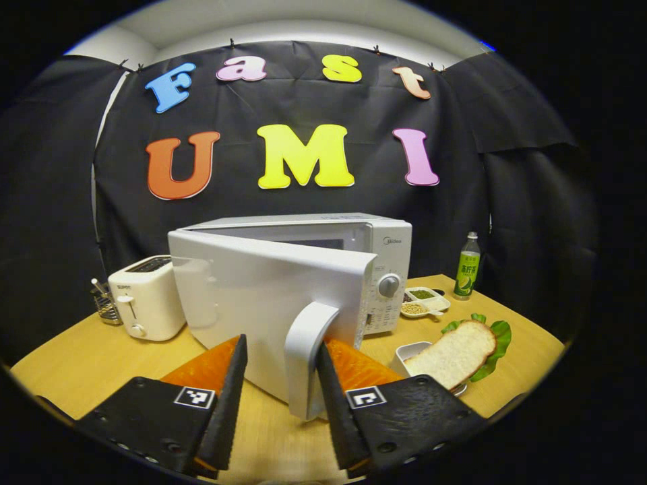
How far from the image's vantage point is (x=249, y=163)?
2.353 ft

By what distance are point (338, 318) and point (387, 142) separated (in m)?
0.896

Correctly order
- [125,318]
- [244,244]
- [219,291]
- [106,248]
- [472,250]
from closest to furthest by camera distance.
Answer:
[244,244]
[219,291]
[125,318]
[472,250]
[106,248]

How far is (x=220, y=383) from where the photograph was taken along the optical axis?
0.070 m

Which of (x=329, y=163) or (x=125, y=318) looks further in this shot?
(x=329, y=163)

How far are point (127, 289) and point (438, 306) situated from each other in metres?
0.706

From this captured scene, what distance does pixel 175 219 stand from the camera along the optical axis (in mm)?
663

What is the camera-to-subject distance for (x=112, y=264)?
592mm

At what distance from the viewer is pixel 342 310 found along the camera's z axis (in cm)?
13.0

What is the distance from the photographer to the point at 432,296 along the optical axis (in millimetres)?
547

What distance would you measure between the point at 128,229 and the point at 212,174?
17.47 inches

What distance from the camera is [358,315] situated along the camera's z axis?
0.414 ft

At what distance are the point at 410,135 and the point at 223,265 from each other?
3.150ft

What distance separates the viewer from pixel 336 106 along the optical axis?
0.757 m

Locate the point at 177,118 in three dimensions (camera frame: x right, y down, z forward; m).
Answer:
(-0.574, -0.606, 0.600)

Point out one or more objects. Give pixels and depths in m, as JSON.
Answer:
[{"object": "door handle", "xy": [309, 360], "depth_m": 0.114}]

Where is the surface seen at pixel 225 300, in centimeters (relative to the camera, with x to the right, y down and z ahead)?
(-9.9, 6.8, 19.6)

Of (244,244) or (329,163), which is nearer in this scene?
(244,244)
